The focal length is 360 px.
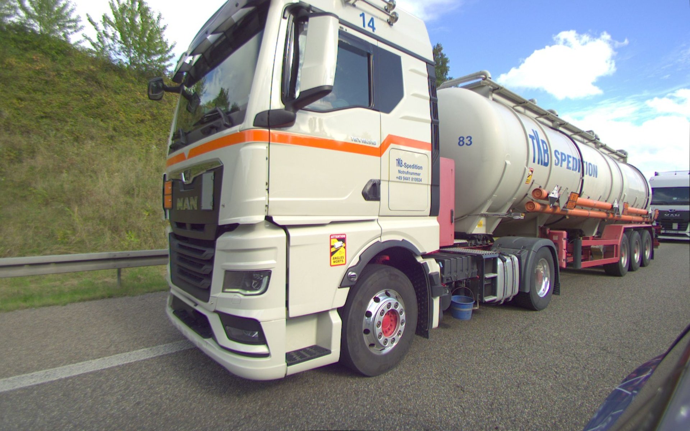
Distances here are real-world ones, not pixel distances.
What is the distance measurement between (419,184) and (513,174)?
8.51ft

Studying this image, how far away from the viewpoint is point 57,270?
6077 mm

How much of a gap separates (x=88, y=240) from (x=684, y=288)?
14.0m

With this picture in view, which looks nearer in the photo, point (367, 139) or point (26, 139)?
point (367, 139)

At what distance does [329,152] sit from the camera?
285 centimetres

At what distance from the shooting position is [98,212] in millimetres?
10646

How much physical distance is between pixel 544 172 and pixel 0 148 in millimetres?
14961

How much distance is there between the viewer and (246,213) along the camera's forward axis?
8.48ft

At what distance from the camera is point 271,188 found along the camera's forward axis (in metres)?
2.56

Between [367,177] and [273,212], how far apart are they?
3.06 ft

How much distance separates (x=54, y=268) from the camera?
6050 mm

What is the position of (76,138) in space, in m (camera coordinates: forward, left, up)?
(13.73, 10.16, 2.72)

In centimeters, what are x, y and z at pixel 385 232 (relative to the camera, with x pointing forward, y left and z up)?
(326, -41, -19)

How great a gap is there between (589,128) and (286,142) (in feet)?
30.5

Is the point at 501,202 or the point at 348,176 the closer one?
the point at 348,176

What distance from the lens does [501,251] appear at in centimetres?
486

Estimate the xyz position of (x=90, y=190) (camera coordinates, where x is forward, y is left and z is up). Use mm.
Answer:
(11077, 7777, 627)

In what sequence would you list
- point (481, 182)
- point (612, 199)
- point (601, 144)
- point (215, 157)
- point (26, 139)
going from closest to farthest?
point (215, 157) < point (481, 182) < point (612, 199) < point (601, 144) < point (26, 139)

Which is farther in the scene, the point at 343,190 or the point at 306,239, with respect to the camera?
the point at 343,190

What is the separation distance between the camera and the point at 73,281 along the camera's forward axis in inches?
325

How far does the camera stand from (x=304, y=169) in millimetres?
2726

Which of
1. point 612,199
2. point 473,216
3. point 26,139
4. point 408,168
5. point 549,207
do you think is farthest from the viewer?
point 26,139

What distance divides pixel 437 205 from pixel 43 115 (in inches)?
638
